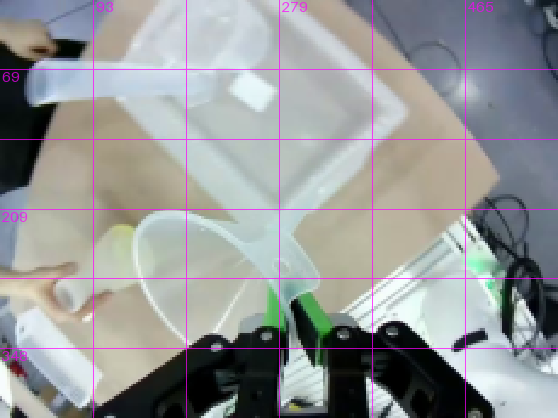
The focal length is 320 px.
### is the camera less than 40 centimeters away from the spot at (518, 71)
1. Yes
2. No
2

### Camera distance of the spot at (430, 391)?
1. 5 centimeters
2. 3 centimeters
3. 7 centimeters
3

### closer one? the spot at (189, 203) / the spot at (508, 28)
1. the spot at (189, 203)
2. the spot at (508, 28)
1

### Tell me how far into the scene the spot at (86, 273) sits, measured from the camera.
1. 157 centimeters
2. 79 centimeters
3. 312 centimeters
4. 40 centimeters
4

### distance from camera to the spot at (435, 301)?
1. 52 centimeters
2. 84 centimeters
1

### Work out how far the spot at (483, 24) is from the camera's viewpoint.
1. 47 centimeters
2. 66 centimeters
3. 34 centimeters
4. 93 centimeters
4

